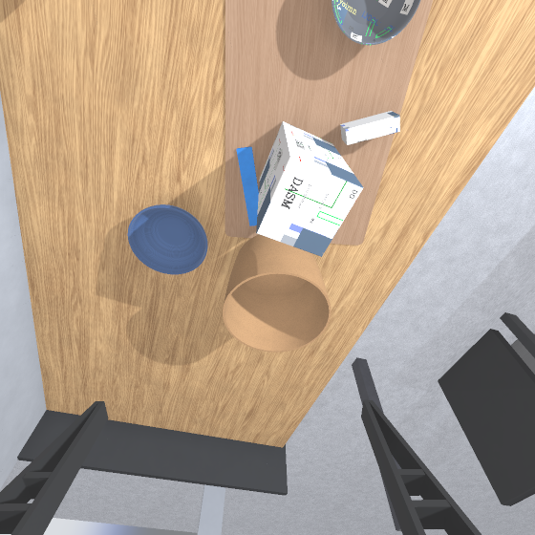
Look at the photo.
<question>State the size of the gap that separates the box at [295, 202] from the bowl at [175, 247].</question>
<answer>143 mm</answer>
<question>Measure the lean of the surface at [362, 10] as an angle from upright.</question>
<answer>90°</answer>
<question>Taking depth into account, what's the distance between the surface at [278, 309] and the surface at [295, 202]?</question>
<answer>389 mm</answer>
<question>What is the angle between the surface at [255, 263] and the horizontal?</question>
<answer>88°</answer>
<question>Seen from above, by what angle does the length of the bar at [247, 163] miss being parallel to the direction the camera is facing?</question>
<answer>7°</answer>
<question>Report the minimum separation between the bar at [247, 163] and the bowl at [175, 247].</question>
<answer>93 mm</answer>
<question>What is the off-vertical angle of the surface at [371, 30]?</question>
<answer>50°</answer>
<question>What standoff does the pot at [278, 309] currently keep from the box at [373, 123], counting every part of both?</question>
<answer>206 mm</answer>
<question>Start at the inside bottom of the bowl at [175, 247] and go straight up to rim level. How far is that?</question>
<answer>46 mm</answer>
